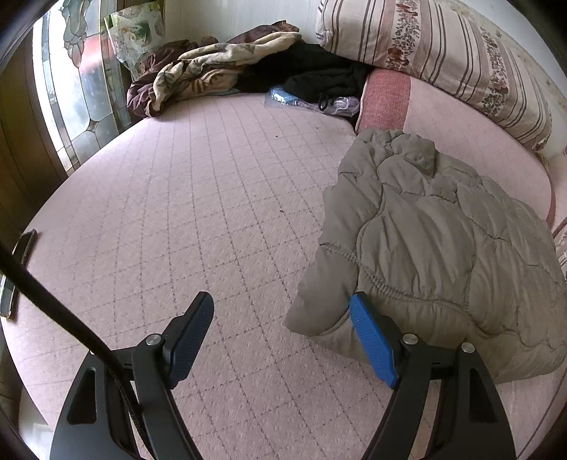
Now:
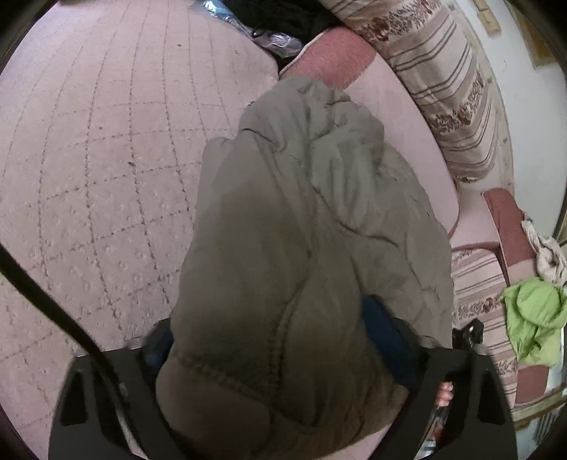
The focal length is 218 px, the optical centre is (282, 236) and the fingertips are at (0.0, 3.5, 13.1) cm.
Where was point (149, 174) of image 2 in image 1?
[293, 215]
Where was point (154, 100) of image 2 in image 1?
[280, 175]
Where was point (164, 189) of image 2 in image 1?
[304, 221]
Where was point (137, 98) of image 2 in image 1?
[269, 176]
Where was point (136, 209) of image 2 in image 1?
[291, 232]
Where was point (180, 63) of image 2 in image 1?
[284, 148]
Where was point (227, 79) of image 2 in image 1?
[319, 149]
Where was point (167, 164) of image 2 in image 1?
[302, 208]
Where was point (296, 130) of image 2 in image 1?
[366, 162]
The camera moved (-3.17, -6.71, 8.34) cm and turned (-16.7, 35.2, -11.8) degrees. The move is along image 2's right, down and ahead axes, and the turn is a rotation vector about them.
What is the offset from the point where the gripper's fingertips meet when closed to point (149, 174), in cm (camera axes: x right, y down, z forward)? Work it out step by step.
Match in image 1: (293, 215)
Lens distortion: too large to triangulate
Depth ≈ 12.3 cm
Right of the camera ≈ -9.0 cm
Down from the camera ≈ -4.2 cm
From the fingertips = (right, down, depth) - fingertips = (-9.0, -4.2, 12.3) - (0.0, 3.5, 13.1) = (-9.0, -7.7, -0.8) cm
Between the fingers? no
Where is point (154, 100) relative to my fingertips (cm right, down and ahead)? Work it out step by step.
Match in image 1: (280, 175)
Lens distortion: too large to triangulate
Depth ≈ 13.6 cm
Right of the camera ≈ -10.9 cm
Down from the camera ≈ -11.7 cm
From the fingertips = (right, down, depth) - fingertips = (-10.9, -11.7, 13.6) - (0.0, 3.5, 13.1) = (-10.9, -15.2, 0.5) cm
Between the fingers? no
